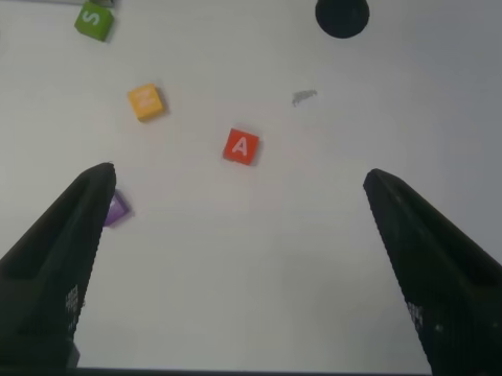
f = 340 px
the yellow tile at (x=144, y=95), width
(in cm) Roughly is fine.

3 centimetres

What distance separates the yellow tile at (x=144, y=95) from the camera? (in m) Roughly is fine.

0.34 metres

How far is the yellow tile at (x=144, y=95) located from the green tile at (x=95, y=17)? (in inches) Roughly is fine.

4 inches

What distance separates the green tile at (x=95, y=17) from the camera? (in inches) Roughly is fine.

14 inches

